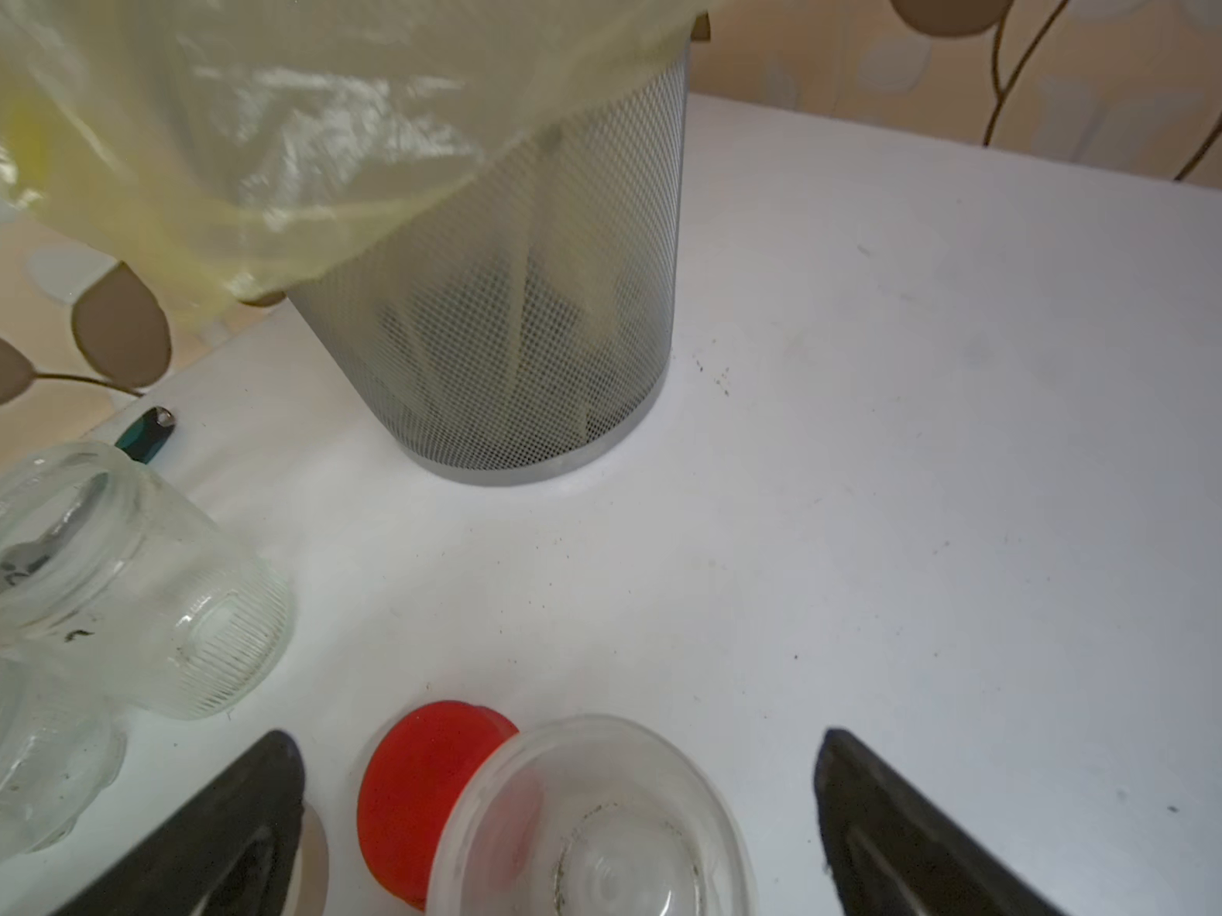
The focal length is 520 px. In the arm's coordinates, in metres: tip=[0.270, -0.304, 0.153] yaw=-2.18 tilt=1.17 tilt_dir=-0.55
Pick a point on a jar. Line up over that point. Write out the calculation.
Jar: pixel (82, 572)
Going straight down, the gripper lands at: (615, 847)
Gap right in the picture ≈ -0.185 m
Gap up in the picture ≈ 0.073 m
Picture right, in the arm's axes = (cos(yaw), sin(yaw)) = (cos(-2.18), sin(-2.18)) = (-0.572, -0.820)
Picture up, in the arm's axes = (-sin(yaw), cos(yaw)) = (0.820, -0.572)
Move = gap right · picture right + gap up · picture up = -0.185 · (-0.572, -0.820) + 0.073 · (0.820, -0.572) = (0.166, 0.110) m
Target = tip + move = (0.270, -0.304) + (0.166, 0.110) = (0.436, -0.194) m
Length of the move = √(0.166² + 0.110²) = 0.199 m
Lined up already (within 0.02 m)? 0.199 ≥ 0.02, so no
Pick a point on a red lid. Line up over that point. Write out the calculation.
Red lid: pixel (444, 740)
Going straight down, the gripper lands at: (615, 847)
Gap right in the picture ≈ -0.067 m
Gap up in the picture ≈ 0.033 m
Picture right, in the arm's axes = (cos(yaw), sin(yaw)) = (cos(-2.18), sin(-2.18)) = (-0.572, -0.820)
Picture up, in the arm's axes = (-sin(yaw), cos(yaw)) = (0.820, -0.572)
Move = gap right · picture right + gap up · picture up = -0.067 · (-0.572, -0.820) + 0.033 · (0.820, -0.572) = (0.065, 0.036) m
Target = tip + move = (0.270, -0.304) + (0.065, 0.036) = (0.335, -0.268) m
Length of the move = √(0.065² + 0.036²) = 0.074 m
Lined up already (within 0.02 m)? 0.074 ≥ 0.02, so no
